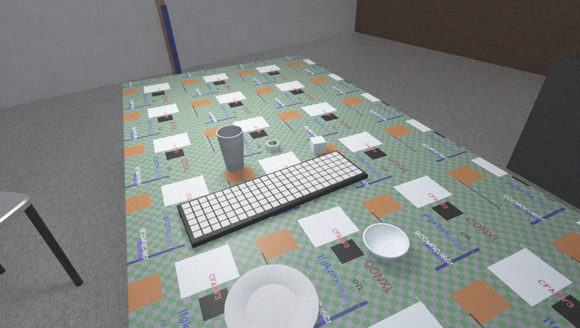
<question>Give me the direct distance from the nut seen at (x=273, y=145) to the surface at (x=346, y=171). Report lengths in m.</question>
<answer>0.224m.</answer>
<question>Measure how far the block seen at (x=317, y=145) and the cup seen at (x=232, y=146) are from each other. Report lengths in m.</question>
<answer>0.234m.</answer>
<question>Which sits in front relative to the camera, the nut seen at (x=273, y=145) or the keyboard seen at (x=266, y=197)?</question>
<answer>The keyboard.</answer>
